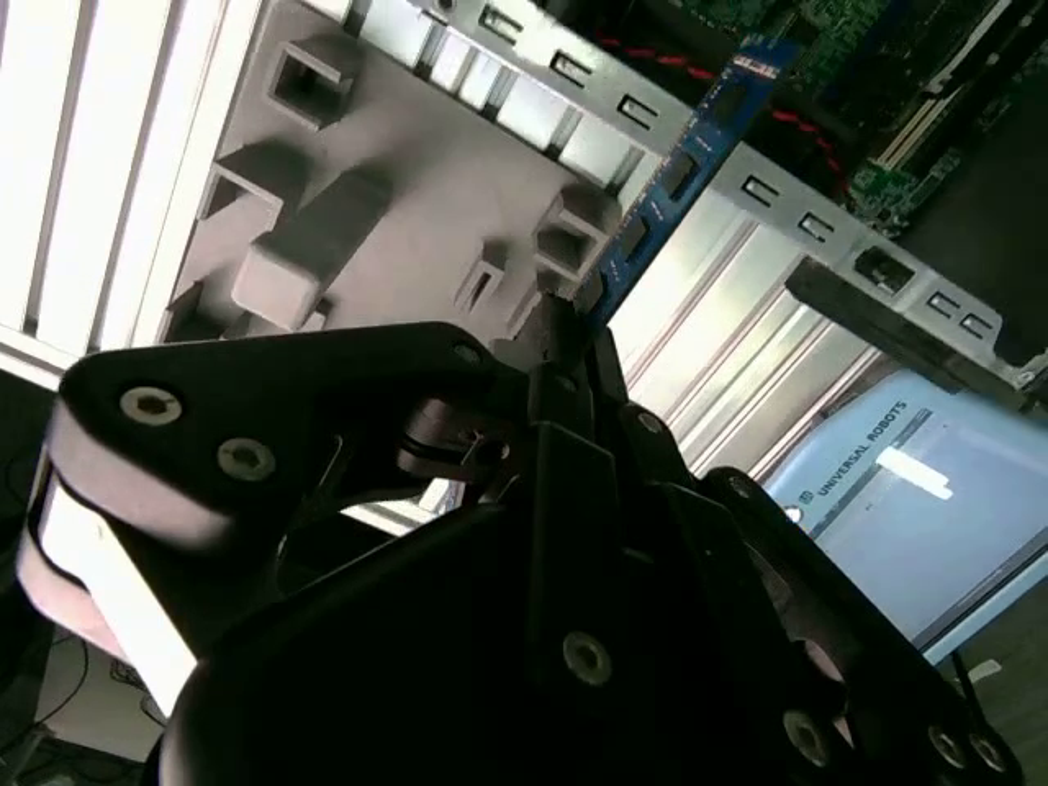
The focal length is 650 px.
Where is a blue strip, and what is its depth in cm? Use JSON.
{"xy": [718, 123], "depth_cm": 14.0}
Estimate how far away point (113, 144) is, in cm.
35.4
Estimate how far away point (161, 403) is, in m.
0.07
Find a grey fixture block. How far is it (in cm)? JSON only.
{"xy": [315, 72], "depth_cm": 31.9}
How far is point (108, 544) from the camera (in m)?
0.07
